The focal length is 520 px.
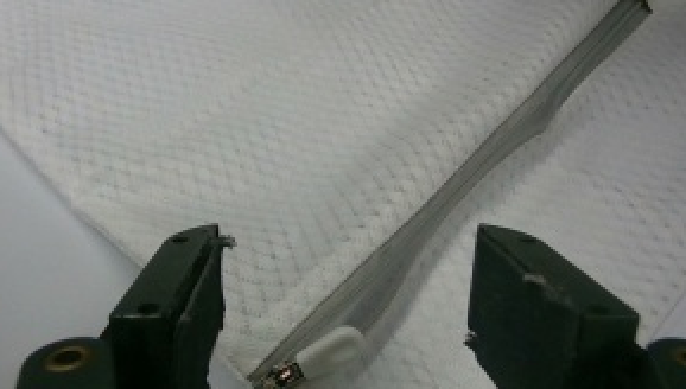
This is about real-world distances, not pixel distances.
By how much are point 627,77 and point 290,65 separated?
0.156 m

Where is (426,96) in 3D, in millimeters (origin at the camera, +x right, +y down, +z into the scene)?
(37, -44, 238)

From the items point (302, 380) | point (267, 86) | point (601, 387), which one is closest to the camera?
point (601, 387)

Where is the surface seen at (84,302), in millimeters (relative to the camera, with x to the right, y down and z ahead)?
(-91, 38, 172)

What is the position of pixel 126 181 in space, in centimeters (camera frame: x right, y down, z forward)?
(-8.7, -0.5, 20.3)

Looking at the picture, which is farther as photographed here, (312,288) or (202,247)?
(312,288)

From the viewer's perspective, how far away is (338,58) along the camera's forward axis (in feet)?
0.823

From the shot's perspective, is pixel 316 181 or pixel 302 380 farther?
pixel 316 181

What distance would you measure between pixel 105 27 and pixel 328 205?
0.158 metres

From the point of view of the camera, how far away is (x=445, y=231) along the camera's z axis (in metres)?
0.195

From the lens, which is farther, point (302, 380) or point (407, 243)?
point (407, 243)

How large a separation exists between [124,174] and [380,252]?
0.109 metres

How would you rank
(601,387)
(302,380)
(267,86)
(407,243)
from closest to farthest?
(601,387), (302,380), (407,243), (267,86)

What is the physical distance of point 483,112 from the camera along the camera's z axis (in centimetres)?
22.2

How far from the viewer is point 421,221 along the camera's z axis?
0.622ft

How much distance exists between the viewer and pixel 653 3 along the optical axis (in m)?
0.279

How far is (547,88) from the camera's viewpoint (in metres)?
0.235

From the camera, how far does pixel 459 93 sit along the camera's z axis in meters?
0.234

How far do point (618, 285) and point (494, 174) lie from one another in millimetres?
60

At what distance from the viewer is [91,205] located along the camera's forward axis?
0.641 ft

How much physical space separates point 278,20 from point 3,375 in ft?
0.655

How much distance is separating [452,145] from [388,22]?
0.304 feet

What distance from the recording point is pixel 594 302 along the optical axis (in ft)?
0.242
